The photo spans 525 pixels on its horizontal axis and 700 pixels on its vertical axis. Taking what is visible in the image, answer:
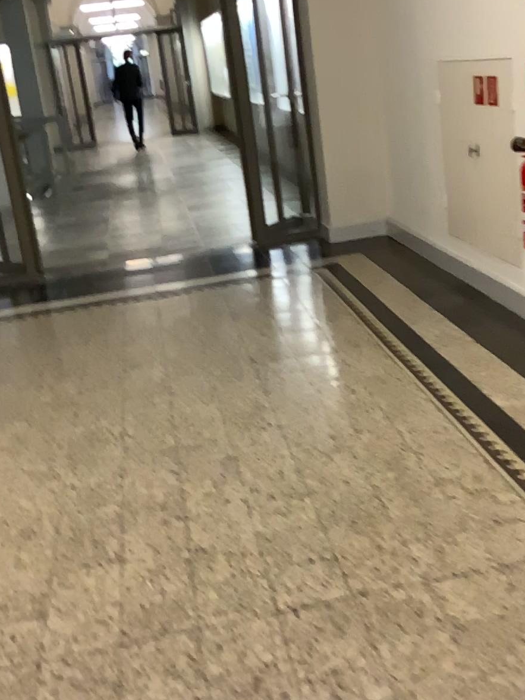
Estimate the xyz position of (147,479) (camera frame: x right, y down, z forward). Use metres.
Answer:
(-0.40, 0.45, 3.33)

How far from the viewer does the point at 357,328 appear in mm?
4772

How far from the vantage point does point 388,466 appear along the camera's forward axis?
3185 millimetres

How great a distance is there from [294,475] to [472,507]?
2.10 ft

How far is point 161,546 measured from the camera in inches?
113

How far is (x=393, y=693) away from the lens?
2.10 meters

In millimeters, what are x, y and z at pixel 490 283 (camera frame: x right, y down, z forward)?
(1203, -349, 4940)

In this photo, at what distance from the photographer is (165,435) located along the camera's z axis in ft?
12.2

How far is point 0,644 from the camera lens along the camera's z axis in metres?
2.49

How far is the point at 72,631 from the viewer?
250cm

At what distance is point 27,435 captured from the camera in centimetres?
391

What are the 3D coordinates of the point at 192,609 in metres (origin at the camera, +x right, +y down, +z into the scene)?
(-0.18, 0.68, 2.53)

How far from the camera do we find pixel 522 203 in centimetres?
434
